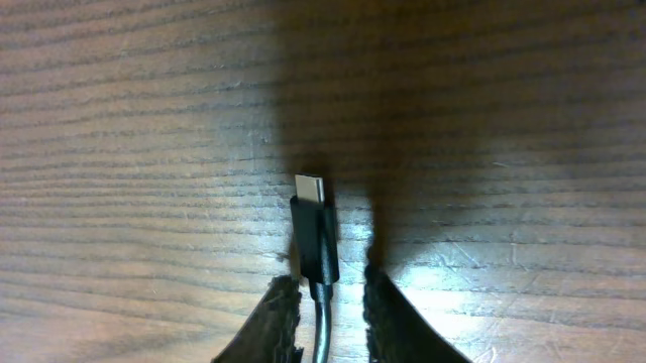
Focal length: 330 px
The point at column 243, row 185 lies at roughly 0.089 metres from the camera.
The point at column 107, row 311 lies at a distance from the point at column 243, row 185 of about 0.093 metres.
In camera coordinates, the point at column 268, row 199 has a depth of 0.090 metres.
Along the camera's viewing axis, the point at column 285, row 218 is 0.092 metres out.
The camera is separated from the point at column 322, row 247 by 0.087 metres.
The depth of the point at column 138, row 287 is 0.119 metres.
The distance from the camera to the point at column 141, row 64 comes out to 0.078 metres.
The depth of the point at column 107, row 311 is 0.131 metres.
